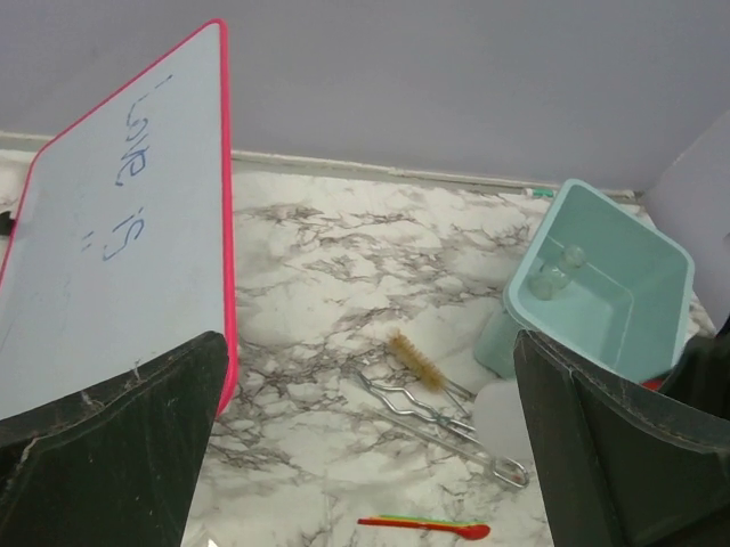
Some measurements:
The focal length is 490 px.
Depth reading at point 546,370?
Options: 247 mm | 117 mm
117 mm
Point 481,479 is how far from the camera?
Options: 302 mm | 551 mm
551 mm
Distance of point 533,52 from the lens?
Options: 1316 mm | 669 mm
669 mm
